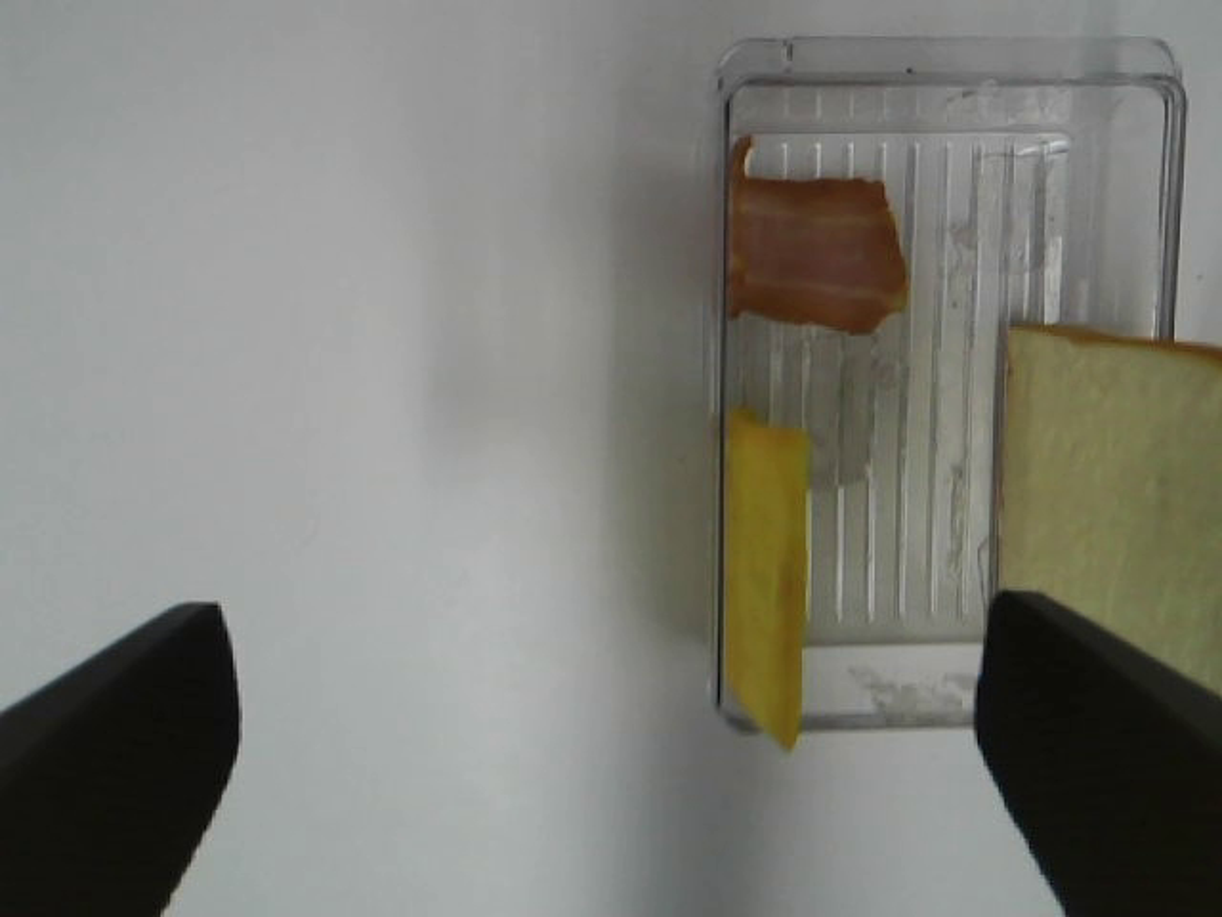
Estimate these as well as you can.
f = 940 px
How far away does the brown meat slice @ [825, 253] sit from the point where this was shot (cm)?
32.0

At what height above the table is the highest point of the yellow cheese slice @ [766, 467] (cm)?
8.4

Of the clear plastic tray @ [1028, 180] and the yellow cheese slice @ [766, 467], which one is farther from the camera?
clear plastic tray

